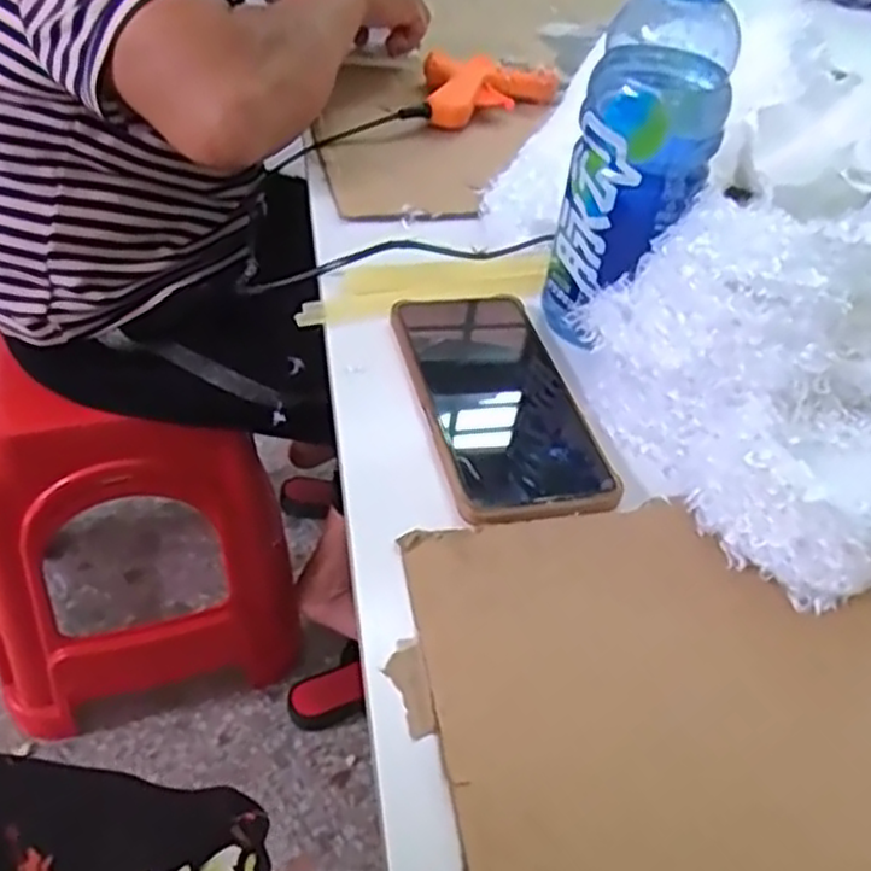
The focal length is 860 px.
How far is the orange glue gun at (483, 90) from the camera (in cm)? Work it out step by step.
Endpoints: (424, 72), (559, 85)
Physical size ≈ 11.2 cm
Size in pixels = √((559 − 424)² + (85 − 72)²) = 136 px
Depth = focal length × physical size ÷ size in pixels = 860 × 11.2 ÷ 136 = 70.8 cm
